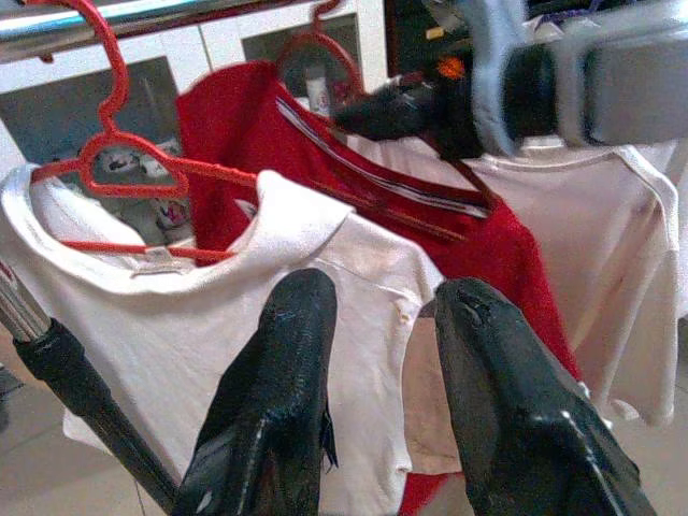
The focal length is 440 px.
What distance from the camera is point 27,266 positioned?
273mm

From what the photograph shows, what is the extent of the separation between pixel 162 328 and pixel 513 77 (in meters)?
0.258

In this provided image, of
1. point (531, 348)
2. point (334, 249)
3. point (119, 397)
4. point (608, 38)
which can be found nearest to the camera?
point (531, 348)

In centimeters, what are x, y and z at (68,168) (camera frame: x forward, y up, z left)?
(27.2, 5.5, 17.5)

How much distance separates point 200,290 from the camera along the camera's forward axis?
0.872 ft

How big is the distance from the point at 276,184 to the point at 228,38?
0.612 meters

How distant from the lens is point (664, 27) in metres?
0.168

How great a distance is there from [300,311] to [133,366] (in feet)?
0.954

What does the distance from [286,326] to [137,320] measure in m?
0.254

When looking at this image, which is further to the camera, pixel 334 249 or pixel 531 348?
pixel 334 249

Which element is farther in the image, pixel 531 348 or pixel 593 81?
pixel 593 81

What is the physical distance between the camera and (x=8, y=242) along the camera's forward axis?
10.52 inches

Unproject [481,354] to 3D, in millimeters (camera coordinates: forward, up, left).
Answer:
(70, -16, -21)

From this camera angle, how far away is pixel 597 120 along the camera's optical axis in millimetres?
193

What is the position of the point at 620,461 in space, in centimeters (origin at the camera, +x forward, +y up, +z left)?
(5.7, -2.7, -3.6)

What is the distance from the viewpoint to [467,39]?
22.0 centimetres

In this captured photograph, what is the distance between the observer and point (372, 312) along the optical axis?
0.263 m

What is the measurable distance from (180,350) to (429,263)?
0.612 feet

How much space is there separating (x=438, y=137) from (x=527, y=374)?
0.202 m

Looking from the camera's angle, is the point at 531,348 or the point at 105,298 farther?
the point at 105,298

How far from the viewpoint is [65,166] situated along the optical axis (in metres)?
0.272

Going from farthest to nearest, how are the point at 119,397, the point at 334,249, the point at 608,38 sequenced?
1. the point at 119,397
2. the point at 334,249
3. the point at 608,38

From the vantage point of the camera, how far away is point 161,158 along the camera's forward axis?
238 millimetres
